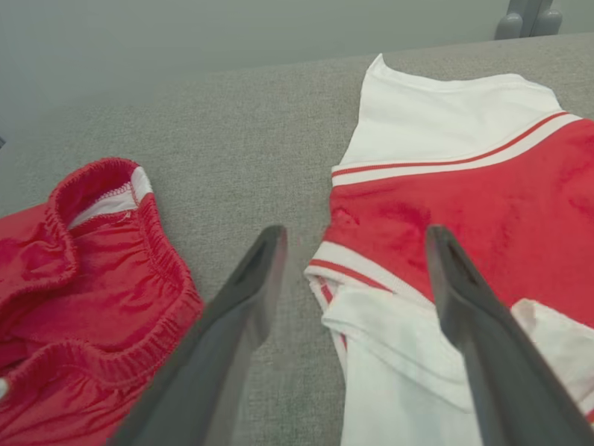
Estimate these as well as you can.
- depth excess of the spot at pixel [14, 73] over the spot at pixel [342, 232] (cm): 46.5
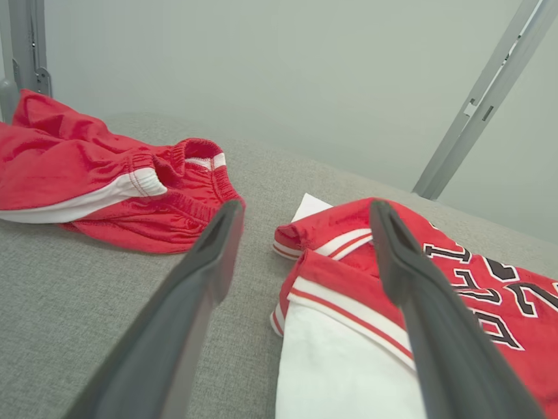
- depth excess of the spot at pixel [125, 52] over the spot at pixel [474, 339] (cm): 66.5
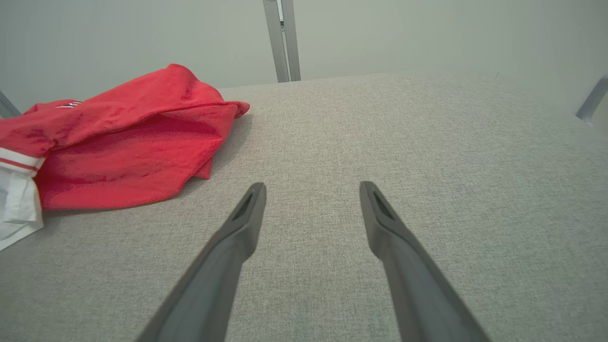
- depth excess of the spot at pixel [383, 70] over the spot at pixel [445, 170] (cm): 48.1
